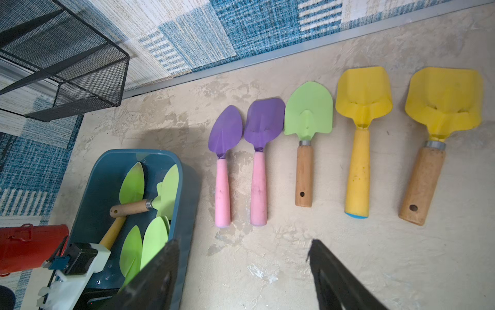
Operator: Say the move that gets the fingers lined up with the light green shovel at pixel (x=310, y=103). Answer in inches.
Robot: 4.0 right, 1.2 up
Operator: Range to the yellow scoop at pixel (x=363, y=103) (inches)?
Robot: 8.9
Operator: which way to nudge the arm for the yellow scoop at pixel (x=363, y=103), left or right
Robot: right
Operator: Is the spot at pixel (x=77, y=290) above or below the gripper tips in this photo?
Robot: below
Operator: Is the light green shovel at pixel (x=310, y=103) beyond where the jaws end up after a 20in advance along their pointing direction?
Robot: no
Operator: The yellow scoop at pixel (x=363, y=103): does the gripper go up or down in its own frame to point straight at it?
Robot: up
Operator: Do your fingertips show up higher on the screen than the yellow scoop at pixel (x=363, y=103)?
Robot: no
